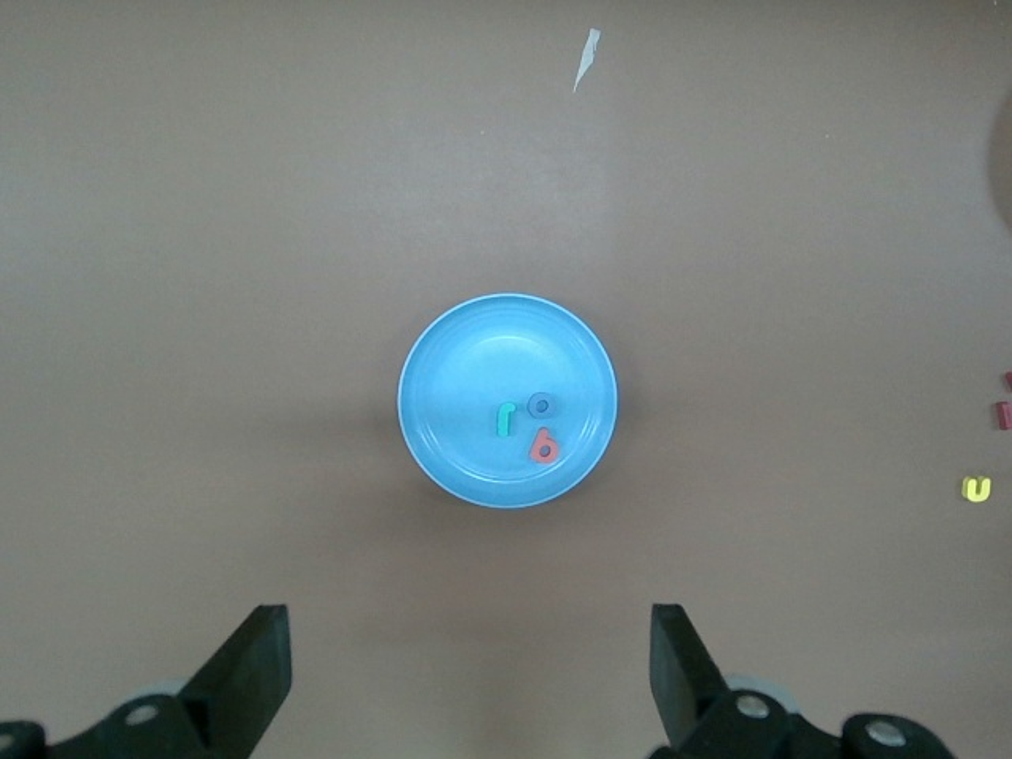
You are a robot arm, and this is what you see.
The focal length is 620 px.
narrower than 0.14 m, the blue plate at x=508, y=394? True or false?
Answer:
False
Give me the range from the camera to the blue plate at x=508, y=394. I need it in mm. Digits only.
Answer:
571
